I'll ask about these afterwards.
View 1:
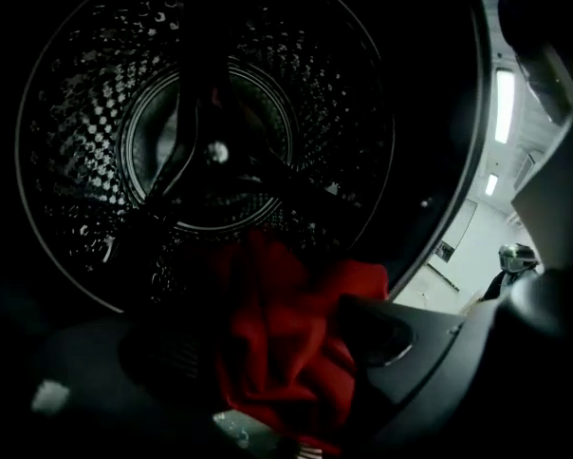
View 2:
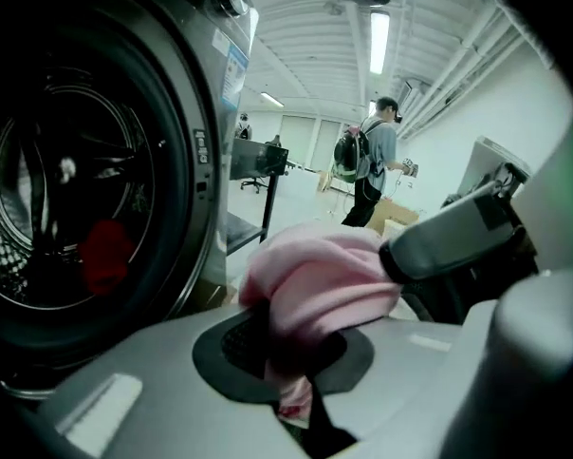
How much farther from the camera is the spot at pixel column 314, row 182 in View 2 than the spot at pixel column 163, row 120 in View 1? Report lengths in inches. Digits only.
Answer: 108.2
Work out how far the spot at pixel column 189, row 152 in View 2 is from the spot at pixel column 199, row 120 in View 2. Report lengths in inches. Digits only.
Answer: 2.0
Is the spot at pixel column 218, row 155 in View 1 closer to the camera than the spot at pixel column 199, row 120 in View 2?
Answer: no
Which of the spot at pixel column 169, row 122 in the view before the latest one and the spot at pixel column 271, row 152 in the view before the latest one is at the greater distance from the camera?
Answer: spot at pixel column 271, row 152 in the view before the latest one
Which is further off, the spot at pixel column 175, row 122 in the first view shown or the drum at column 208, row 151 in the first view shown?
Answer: drum at column 208, row 151 in the first view shown
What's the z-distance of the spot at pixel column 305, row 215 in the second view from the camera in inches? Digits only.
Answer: 91.6
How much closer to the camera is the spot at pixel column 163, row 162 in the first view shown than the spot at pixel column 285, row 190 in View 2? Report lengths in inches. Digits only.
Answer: 113.0
